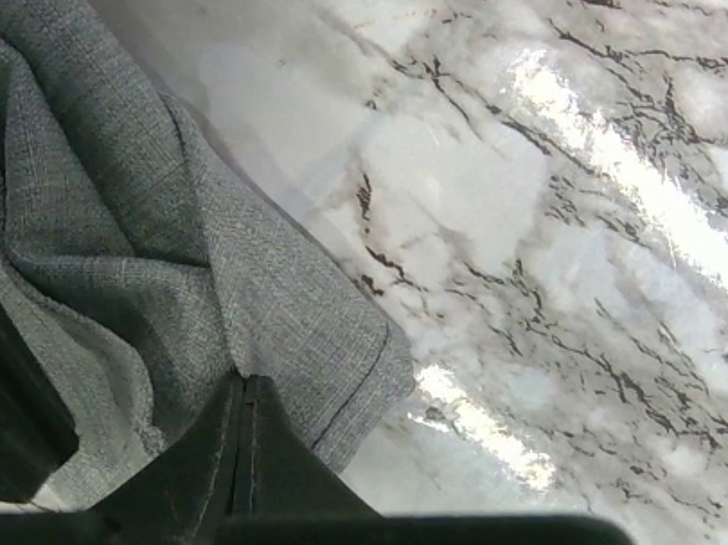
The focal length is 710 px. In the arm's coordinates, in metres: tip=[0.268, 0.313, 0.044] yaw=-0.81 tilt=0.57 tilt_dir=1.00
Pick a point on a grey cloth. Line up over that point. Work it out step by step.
Grey cloth: at (146, 274)
Going straight down, the gripper lands at: (269, 343)
Error right in the picture ≈ -0.022 m
Error up in the picture ≈ 0.024 m
Picture right, in the arm's axes = (cos(yaw), sin(yaw)) = (cos(-0.81), sin(-0.81)) = (0.689, -0.724)
Picture up, in the arm's axes = (-sin(yaw), cos(yaw)) = (0.724, 0.689)
Move = error right × picture right + error up × picture up = -0.022 × (0.689, -0.724) + 0.024 × (0.724, 0.689) = (0.002, 0.032) m
Goal = tip + move = (0.268, 0.313) + (0.002, 0.032) = (0.270, 0.345) m
Distance to move = √(0.002² + 0.032²) = 0.032 m
Lined up already (within 0.02 m)? 0.032 ≥ 0.02, so no
